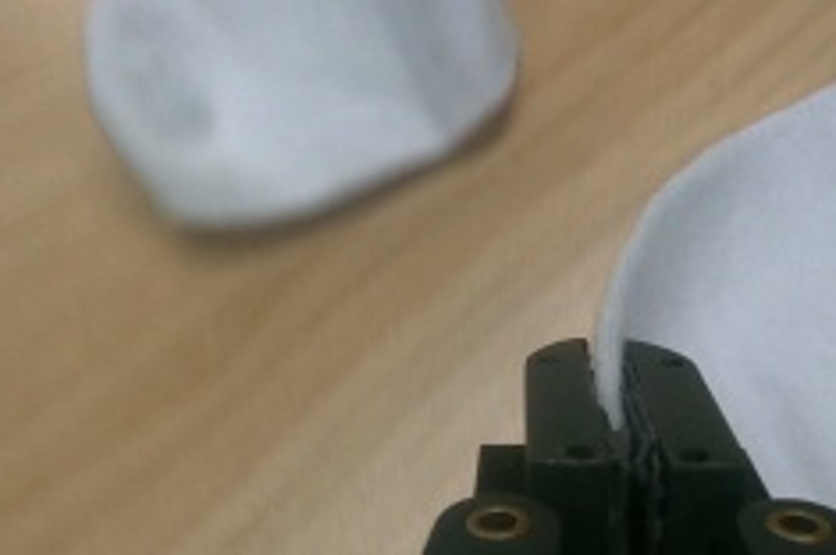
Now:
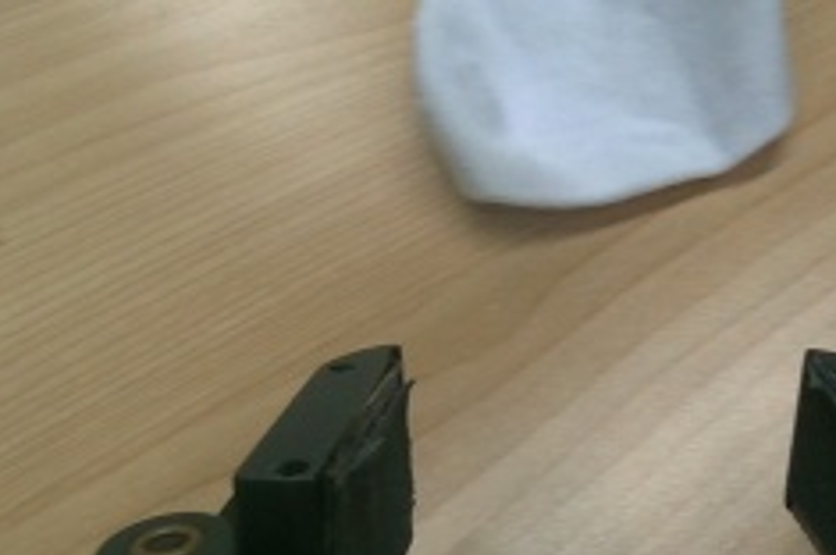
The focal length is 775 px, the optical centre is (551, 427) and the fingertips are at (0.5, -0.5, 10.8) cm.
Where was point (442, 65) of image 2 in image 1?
[117, 73]
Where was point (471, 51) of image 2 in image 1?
[155, 46]
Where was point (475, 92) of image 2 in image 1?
[162, 96]
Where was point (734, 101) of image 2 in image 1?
[445, 73]
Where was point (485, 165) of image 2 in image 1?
[178, 184]
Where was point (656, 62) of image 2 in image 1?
[366, 36]
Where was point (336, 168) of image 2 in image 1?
[30, 204]
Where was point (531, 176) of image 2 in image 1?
[233, 188]
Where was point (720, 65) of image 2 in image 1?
[429, 36]
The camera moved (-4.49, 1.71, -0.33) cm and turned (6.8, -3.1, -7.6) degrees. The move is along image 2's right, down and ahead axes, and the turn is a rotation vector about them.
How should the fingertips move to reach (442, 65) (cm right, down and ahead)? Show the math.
In image 1: (117, 73)
Lens distortion: small
Corrected for the turn = (117, 73) rotated by (-6.8, 3.1, 7.6) degrees = (230, 139)
Disparity in x = 230 - 442 = -212 px
Pixels from centre = 230 - 551 = -321 px
Depth = (focal length * move right - pixels from centre * move ahead) / disparity = (775 * (-4.49) - (-321) * (-0.33)) / (-212) = (-3479.75 - 105.93) / (-212) = -3585.68 / (-212) = 16.9 cm
Right of the camera = (x - centre x) * depth / focal length = (442 - 551) * 16.9 / 775 = -2.4 cm
Down from the camera = (y - centre y) * depth / focal length = (65 - 427) * 16.9 / 775 = -7.9 cm
From the fingertips = (right, down, depth) - fingertips = (-2.4, -7.9, 16.9) - (0.5, -0.5, 10.8) = (-2.9, -7.4, 6.1) cm
Between the fingers? no
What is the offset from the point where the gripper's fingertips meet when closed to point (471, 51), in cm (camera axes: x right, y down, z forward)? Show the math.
In image 1: (155, 46)
Lens distortion: small
Corrected for the turn = (155, 46) rotated by (-6.8, 3.1, 7.6) degrees = (269, 120)
Disparity in x = 269 - 471 = -202 px
Pixels from centre = 269 - 551 = -282 px
Depth = (focal length * move right - pixels from centre * move ahead) / disparity = (775 * (-4.49) - (-282) * (-0.33)) / (-202) = (-3479.75 - 93.06) / (-202) = -3572.81 / (-202) = 17.7 cm
Right of the camera = (x - centre x) * depth / focal length = (471 - 551) * 17.7 / 775 = -1.8 cm
Down from the camera = (y - centre y) * depth / focal length = (51 - 427) * 17.7 / 775 = -8.6 cm
From the fingertips = (right, down, depth) - fingertips = (-1.8, -8.6, 17.7) - (0.5, -0.5, 10.8) = (-2.3, -8.1, 6.9) cm
Between the fingers? no
